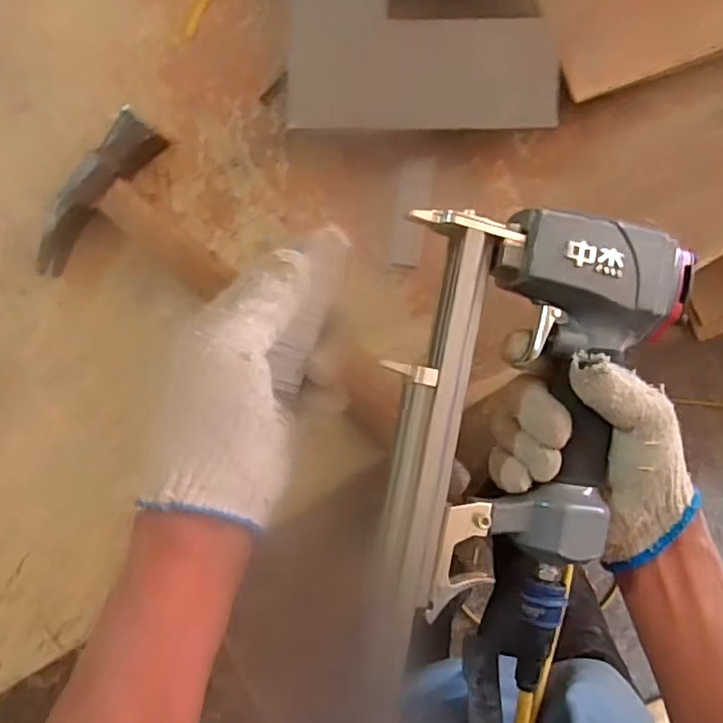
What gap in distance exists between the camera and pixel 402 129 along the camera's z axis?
502 mm

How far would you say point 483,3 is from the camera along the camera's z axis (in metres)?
0.480

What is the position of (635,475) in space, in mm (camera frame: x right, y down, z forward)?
(157, 66, 343)

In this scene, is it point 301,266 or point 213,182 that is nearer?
point 301,266

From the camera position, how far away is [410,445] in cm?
32.9

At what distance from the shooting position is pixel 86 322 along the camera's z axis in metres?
0.565

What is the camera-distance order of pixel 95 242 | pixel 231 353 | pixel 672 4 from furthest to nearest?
pixel 95 242 → pixel 672 4 → pixel 231 353

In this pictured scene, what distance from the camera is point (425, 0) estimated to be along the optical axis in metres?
0.483

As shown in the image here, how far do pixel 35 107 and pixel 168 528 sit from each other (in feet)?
1.362

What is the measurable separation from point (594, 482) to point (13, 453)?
0.477 meters

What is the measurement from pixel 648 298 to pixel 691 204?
200mm

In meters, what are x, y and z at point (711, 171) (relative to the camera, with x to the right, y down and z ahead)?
(0.279, -0.150, 0.480)

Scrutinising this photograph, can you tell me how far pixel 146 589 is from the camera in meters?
0.301

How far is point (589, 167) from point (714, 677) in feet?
1.223

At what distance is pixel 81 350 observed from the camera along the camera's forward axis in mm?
568

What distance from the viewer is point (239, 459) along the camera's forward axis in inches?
12.12

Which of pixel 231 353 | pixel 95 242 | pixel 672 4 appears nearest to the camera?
pixel 231 353

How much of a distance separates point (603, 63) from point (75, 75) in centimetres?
41.8

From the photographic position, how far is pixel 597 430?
1.157 ft

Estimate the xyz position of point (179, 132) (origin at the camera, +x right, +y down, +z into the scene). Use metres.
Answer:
(-0.144, -0.184, 0.540)

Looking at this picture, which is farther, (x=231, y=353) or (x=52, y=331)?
(x=52, y=331)

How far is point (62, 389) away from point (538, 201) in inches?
16.94
